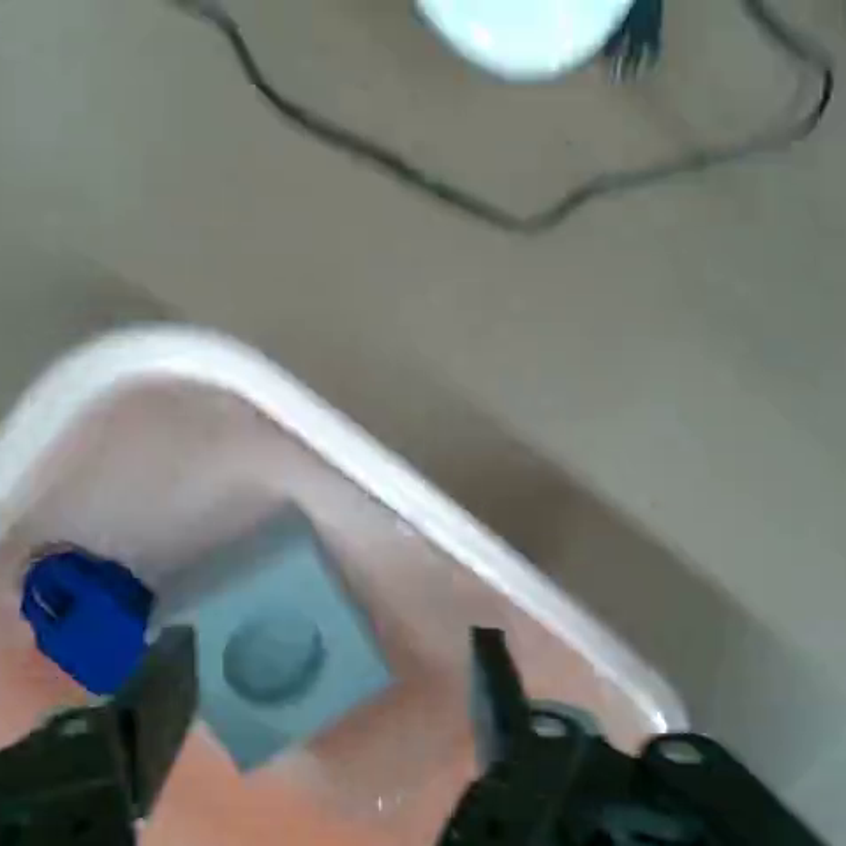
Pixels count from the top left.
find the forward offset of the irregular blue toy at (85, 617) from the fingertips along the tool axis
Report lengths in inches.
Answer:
7.0 in ahead.
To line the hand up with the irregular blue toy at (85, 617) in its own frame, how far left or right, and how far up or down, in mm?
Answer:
Shift 139 mm to the left and 66 mm down.
